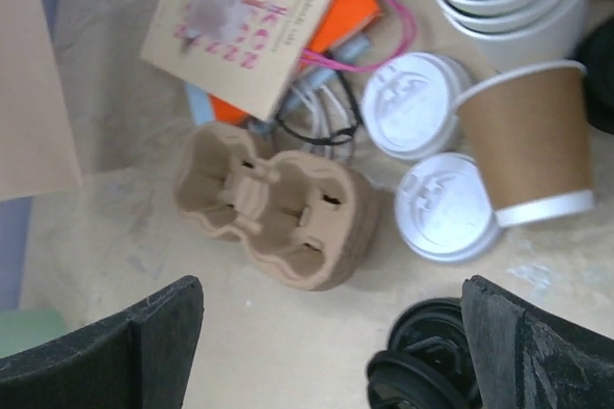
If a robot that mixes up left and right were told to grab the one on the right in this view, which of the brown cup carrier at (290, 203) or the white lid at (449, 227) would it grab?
The brown cup carrier.
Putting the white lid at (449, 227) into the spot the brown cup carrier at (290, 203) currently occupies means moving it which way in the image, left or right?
Left.
